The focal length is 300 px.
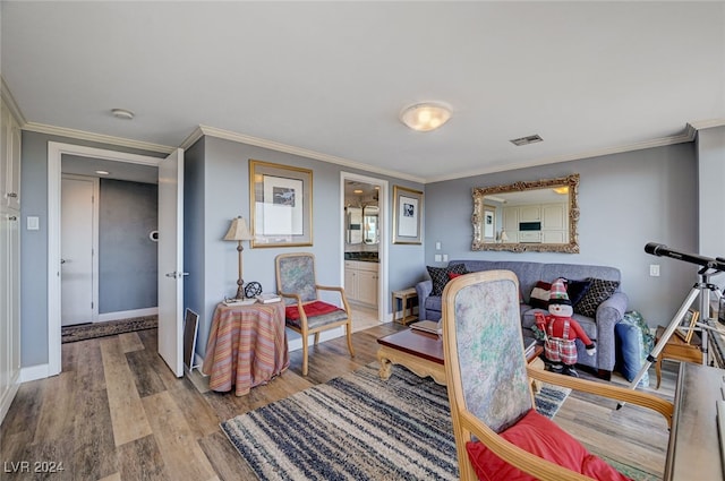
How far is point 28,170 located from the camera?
2525mm

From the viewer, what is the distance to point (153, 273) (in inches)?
184

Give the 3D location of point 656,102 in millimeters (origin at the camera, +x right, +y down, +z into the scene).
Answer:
(2084, -980, 2123)

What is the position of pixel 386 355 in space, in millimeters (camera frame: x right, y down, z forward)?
(204, 968, 2508)

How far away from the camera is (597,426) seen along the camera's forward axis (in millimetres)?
1944

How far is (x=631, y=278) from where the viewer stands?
3.14m

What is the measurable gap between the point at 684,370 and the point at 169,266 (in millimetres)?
3431

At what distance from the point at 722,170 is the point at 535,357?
2.19m

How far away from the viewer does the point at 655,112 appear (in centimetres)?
229

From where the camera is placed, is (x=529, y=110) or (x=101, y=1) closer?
(x=101, y=1)

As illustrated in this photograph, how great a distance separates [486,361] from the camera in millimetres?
1090

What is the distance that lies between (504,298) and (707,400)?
0.59m

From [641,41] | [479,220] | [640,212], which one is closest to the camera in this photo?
[641,41]

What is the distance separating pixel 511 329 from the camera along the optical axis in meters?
1.23

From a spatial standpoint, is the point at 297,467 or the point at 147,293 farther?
the point at 147,293

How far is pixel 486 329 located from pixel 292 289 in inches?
95.3

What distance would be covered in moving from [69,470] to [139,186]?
410cm

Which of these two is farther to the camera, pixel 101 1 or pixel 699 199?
pixel 699 199

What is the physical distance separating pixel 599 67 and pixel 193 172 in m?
3.27

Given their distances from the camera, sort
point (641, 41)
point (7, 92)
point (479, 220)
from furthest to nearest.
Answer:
point (479, 220), point (7, 92), point (641, 41)

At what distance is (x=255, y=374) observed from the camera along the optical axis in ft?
8.01

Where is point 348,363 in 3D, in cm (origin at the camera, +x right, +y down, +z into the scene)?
(-14, 120, 291)

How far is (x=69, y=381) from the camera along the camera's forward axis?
2510mm
